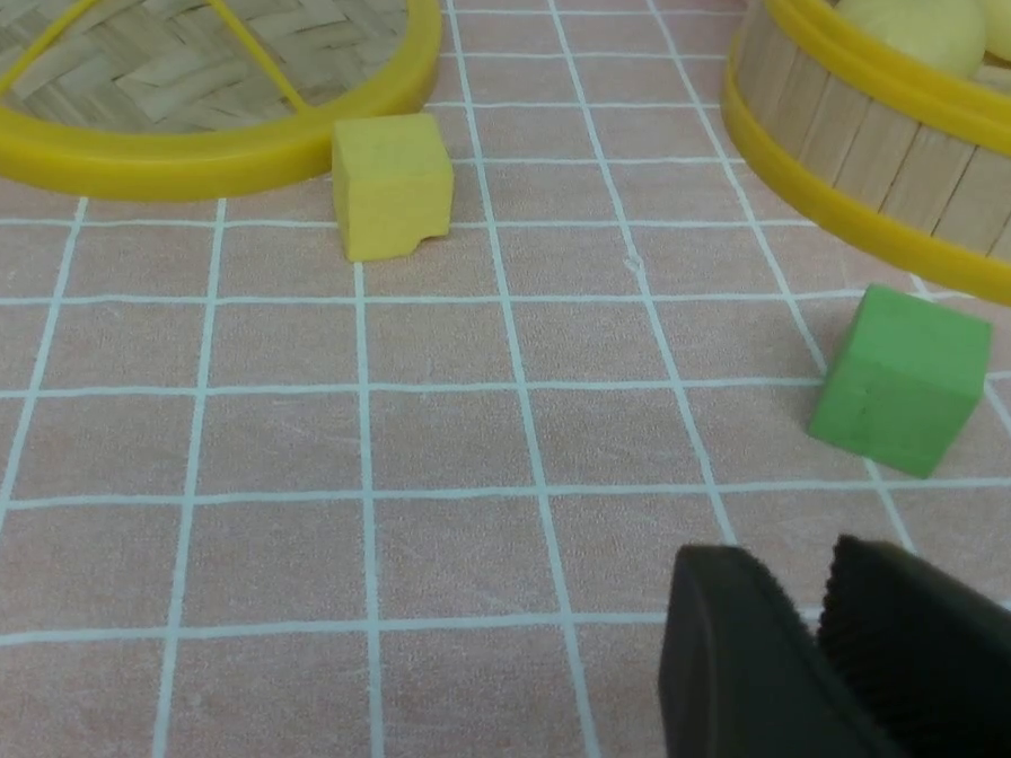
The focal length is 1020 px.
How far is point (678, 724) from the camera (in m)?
0.11
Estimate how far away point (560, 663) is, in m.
0.25
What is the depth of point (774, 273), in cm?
37.5
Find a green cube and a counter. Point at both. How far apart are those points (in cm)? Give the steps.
Green cube: pixel (903, 380), depth ≈ 29.4 cm
Counter: pixel (231, 397), depth ≈ 31.1 cm
Gap in the image plane ≈ 19.6 cm
Depth gap = 31.1 - 29.4 = 1.7 cm
Distance = √(gap in the image plane² + depth gap²) = √(19.6² + 1.7²) = 19.7 cm
